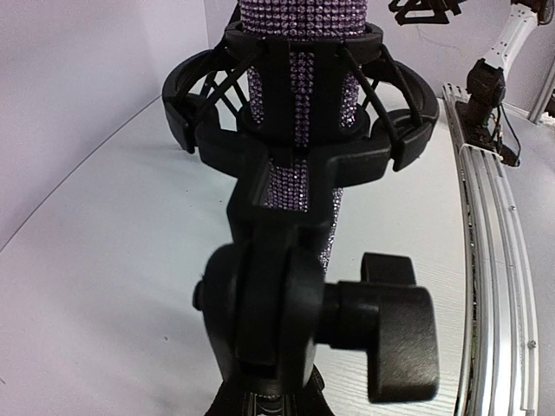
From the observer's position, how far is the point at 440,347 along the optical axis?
27.2cm

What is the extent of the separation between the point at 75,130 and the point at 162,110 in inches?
8.34

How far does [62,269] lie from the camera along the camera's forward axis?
35.3 cm

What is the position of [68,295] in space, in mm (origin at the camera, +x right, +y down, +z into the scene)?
(-273, 127, 326)

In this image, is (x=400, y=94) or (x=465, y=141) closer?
(x=465, y=141)

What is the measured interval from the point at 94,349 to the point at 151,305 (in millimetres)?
93

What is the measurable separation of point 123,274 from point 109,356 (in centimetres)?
11.4

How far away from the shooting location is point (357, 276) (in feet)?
1.134

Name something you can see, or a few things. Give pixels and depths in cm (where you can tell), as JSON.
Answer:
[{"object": "microphone", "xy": [299, 87]}, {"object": "clamp knob", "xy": [399, 338], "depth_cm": 4.3}]

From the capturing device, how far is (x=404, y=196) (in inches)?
17.02

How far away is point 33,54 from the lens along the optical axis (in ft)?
1.180

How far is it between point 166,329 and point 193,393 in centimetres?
8.1

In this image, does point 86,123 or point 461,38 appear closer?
point 86,123

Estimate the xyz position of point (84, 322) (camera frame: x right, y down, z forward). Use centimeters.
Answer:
(-23.3, 15.1, 30.2)

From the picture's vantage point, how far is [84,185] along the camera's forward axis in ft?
1.557

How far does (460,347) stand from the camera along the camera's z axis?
0.875 ft

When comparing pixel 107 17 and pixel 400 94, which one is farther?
pixel 400 94

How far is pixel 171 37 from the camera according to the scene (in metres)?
0.694
